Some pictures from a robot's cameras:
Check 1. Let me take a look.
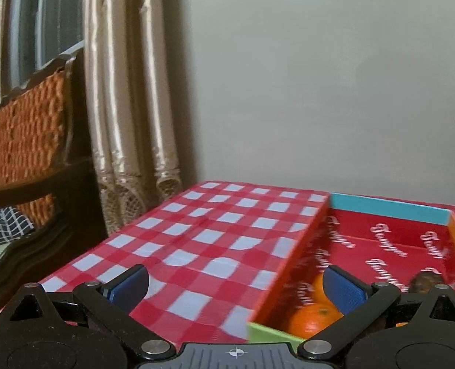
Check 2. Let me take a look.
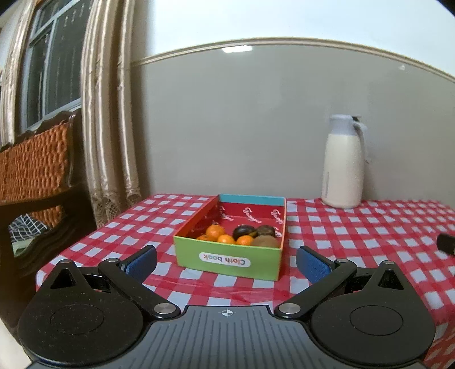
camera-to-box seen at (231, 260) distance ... 12 in
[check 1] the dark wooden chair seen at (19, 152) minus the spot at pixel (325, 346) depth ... 29 in
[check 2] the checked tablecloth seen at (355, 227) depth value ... 17 in
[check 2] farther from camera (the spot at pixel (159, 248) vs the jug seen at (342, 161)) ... The jug seen at (342, 161)
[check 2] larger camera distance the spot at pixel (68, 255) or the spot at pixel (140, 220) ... The spot at pixel (140, 220)
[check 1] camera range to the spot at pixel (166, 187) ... 25 in
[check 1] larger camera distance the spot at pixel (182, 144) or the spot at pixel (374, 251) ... The spot at pixel (182, 144)
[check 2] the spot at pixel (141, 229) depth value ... 18 in
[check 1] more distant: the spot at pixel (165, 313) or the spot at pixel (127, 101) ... The spot at pixel (127, 101)
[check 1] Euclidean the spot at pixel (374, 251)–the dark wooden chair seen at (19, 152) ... 43 in
